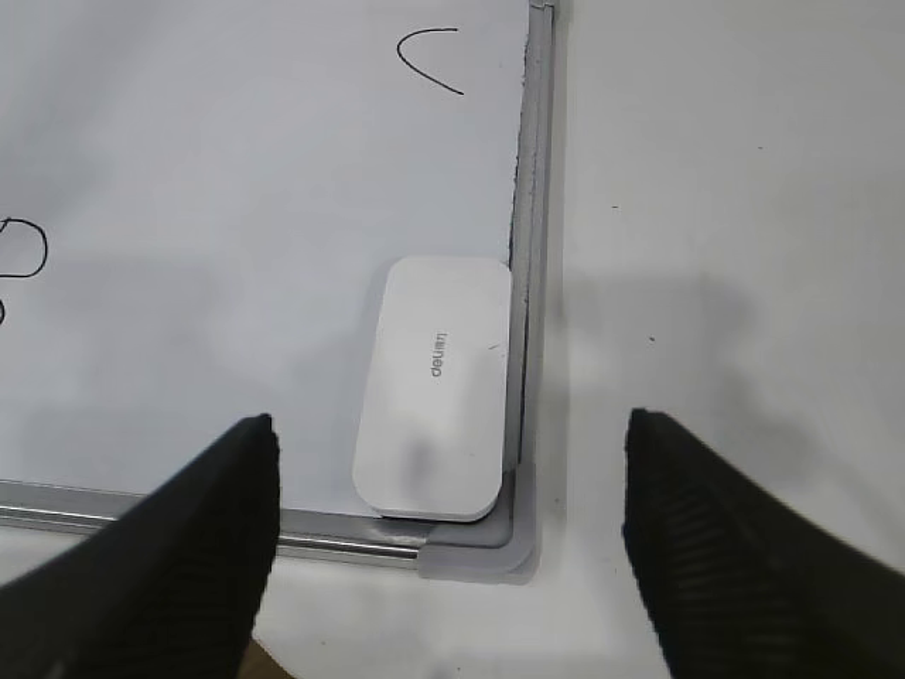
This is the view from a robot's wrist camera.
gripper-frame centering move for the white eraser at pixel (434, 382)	0.3 cm to the left, then 8.3 cm down
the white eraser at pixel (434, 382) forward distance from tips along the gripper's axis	17.0 cm
